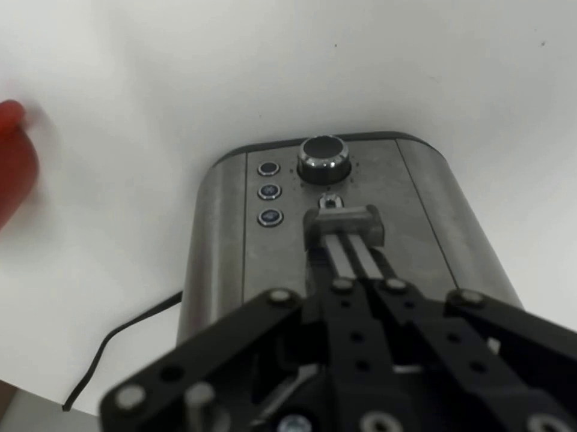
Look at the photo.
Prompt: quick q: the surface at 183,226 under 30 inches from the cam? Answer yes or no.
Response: Yes

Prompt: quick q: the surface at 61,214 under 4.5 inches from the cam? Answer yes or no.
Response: No

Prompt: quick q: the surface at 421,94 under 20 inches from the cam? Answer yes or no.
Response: Yes

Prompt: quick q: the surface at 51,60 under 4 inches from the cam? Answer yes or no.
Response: No

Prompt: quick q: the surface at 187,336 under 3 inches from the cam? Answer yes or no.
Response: No

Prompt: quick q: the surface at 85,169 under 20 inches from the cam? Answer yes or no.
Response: Yes

